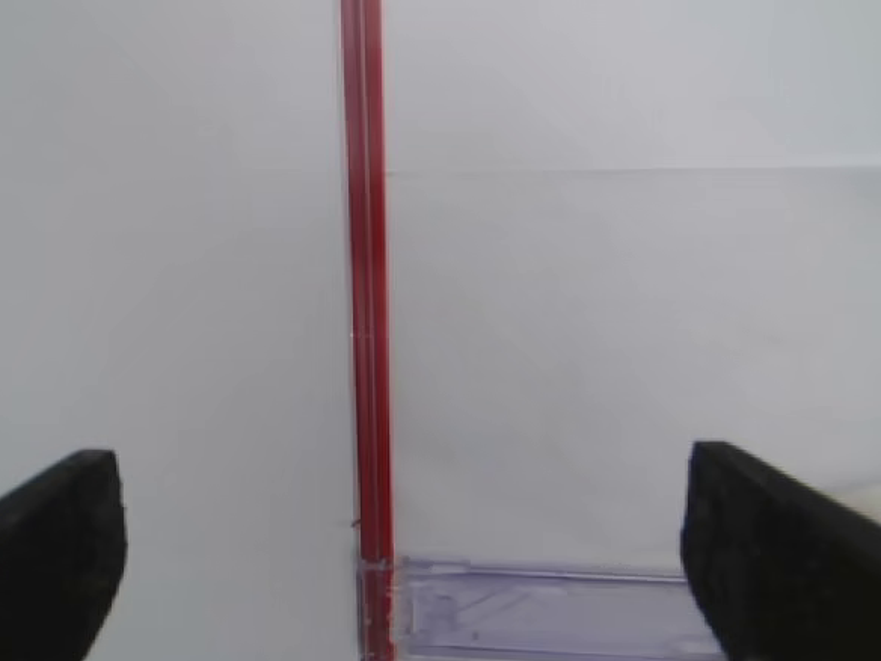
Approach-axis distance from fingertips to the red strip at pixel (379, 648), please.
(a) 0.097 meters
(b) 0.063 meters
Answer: a
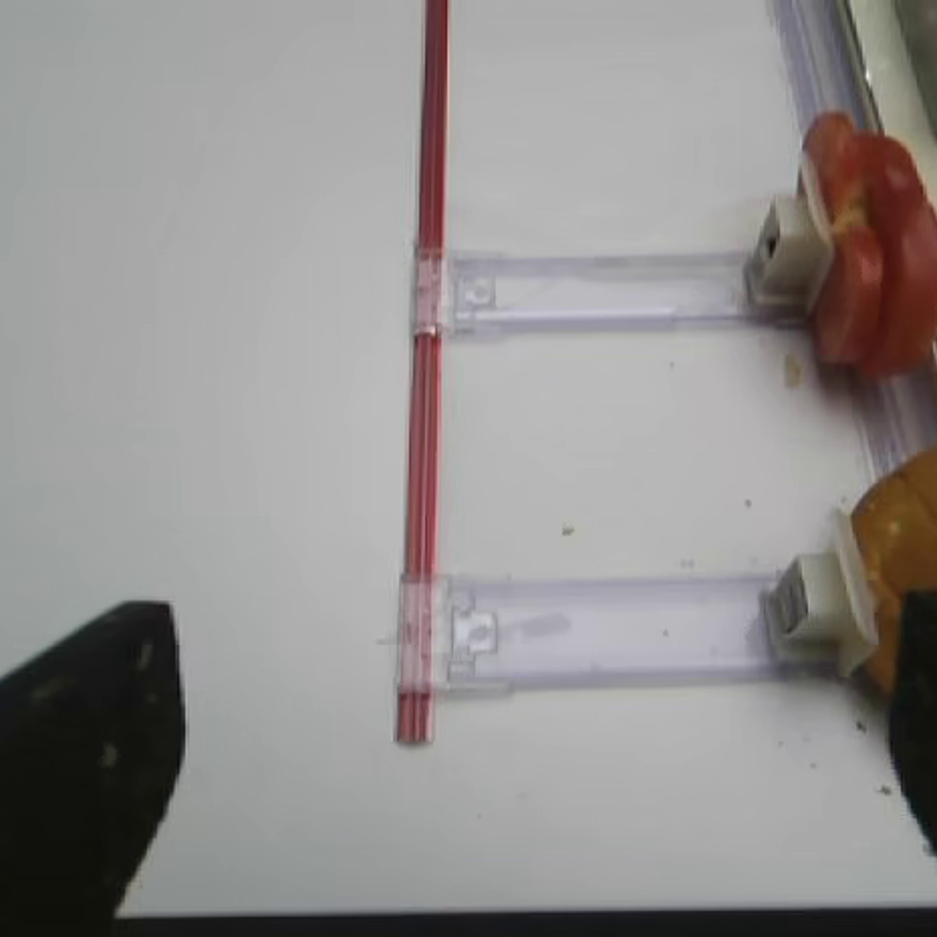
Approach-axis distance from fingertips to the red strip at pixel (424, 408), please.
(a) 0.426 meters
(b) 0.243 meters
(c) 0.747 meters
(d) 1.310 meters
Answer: b
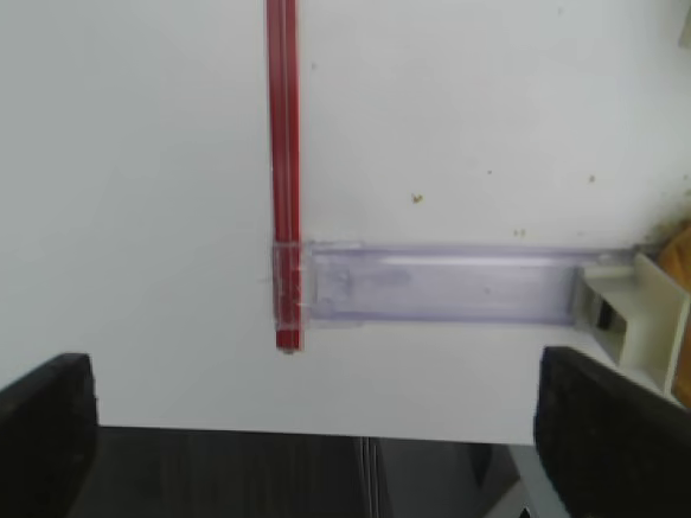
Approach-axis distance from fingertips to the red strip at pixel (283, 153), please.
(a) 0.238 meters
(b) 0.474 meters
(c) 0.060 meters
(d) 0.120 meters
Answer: d
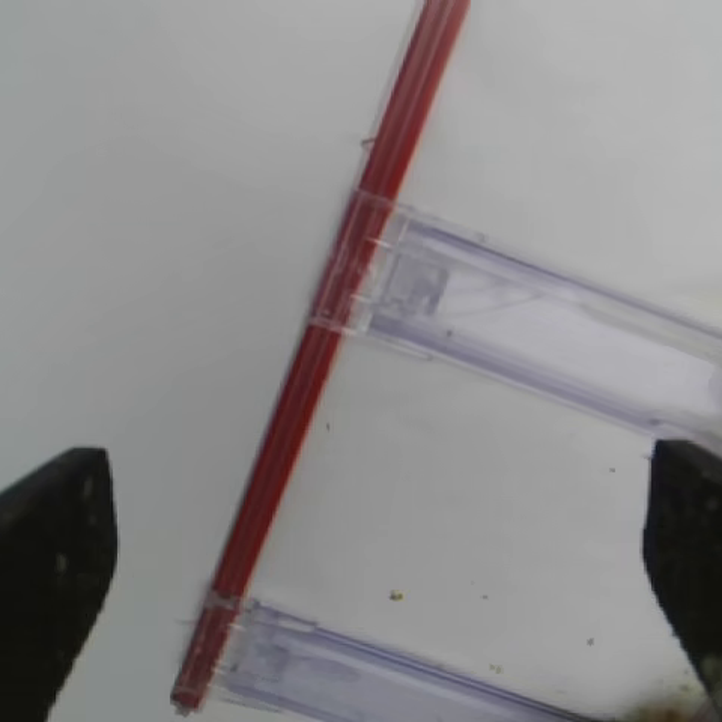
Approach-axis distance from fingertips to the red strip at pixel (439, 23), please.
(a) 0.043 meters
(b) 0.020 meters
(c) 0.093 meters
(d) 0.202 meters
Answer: c
